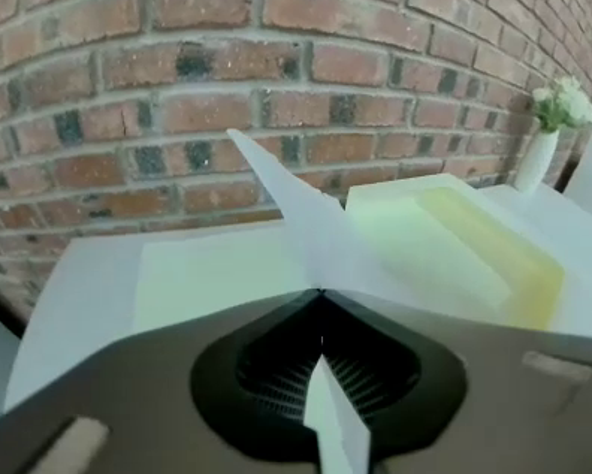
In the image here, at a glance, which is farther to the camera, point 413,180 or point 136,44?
point 413,180

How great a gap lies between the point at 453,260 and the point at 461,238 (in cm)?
4.7

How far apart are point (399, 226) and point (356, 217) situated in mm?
69

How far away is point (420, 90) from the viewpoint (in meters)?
0.26

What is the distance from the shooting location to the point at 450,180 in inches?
14.12

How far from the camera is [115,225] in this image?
0.30 meters

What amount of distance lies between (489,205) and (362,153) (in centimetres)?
24.0

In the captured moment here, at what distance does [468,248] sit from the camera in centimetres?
27.5

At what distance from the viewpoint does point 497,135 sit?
14.43 inches

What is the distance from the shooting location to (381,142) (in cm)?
31.4

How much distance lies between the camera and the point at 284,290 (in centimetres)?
26.6

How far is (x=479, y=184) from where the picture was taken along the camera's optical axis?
0.47 m

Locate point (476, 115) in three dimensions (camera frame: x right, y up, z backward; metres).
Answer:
(0.356, 0.225, -0.316)

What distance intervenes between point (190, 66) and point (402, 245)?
13.77 inches

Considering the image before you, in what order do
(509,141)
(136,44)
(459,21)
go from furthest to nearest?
(509,141) > (459,21) > (136,44)

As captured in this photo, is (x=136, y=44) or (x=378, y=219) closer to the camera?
(x=136, y=44)

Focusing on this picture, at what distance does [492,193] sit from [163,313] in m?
0.69

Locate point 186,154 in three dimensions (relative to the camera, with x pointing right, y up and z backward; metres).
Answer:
(-0.141, 0.097, -0.260)

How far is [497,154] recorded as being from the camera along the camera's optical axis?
1.350 feet

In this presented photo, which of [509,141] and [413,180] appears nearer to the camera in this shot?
[413,180]

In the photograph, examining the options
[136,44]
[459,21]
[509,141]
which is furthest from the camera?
[509,141]

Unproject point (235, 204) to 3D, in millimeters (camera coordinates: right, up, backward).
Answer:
(-89, 46, -328)

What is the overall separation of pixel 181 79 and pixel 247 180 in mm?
152
